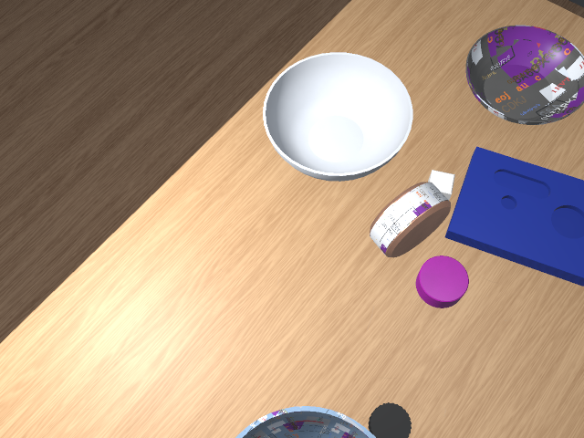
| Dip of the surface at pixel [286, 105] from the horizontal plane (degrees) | 54 |
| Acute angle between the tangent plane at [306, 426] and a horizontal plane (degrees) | 71 |
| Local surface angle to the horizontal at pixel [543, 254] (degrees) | 0 |
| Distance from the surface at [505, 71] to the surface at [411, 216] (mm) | 288 |
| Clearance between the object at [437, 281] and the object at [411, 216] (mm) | 23 |
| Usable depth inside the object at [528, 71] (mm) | 36 |
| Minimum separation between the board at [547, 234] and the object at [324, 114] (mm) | 81 |
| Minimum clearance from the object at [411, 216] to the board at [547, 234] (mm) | 10 |
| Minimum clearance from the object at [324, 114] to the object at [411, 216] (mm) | 45 |
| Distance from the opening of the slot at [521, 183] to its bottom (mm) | 5 |
